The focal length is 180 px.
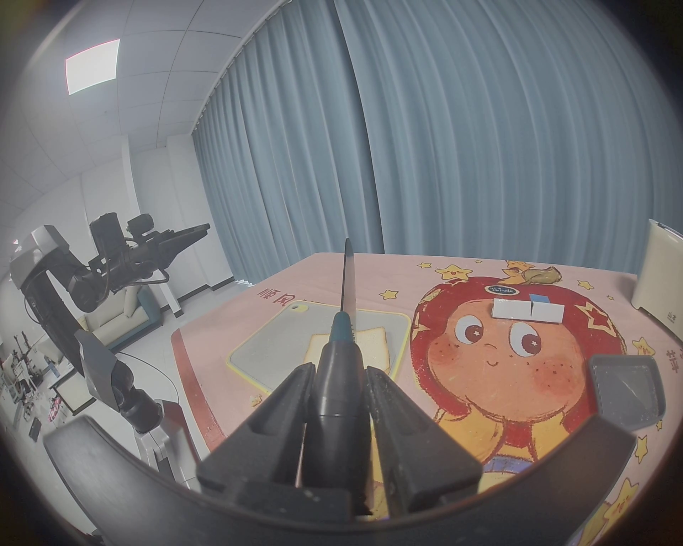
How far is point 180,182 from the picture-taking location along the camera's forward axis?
7.432 ft

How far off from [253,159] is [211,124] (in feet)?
4.164

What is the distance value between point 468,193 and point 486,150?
0.725 feet

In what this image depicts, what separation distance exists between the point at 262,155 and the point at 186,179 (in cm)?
215.6

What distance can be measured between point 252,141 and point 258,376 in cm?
196.7

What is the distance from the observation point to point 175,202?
231.7 cm

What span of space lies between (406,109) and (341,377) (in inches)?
43.20

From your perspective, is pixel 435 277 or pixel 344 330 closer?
pixel 344 330

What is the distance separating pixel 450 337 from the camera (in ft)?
0.735

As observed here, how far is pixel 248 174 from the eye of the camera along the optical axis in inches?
64.69

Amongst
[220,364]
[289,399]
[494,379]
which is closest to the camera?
[289,399]

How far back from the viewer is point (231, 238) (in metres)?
2.536

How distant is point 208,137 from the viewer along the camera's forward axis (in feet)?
6.103

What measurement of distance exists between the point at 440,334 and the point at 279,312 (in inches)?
11.85

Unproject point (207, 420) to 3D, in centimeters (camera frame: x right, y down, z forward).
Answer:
(-16.8, 18.5, 16.0)

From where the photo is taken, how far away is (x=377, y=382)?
2.80 inches

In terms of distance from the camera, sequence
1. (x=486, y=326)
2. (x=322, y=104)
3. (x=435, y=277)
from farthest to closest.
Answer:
(x=322, y=104) → (x=435, y=277) → (x=486, y=326)

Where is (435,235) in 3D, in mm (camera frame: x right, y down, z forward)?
(512, -203, 930)

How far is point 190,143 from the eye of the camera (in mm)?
2188

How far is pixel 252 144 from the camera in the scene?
4.676 feet

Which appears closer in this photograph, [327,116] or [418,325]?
[418,325]

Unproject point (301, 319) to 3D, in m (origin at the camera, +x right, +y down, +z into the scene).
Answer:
(-0.074, 0.087, 0.336)
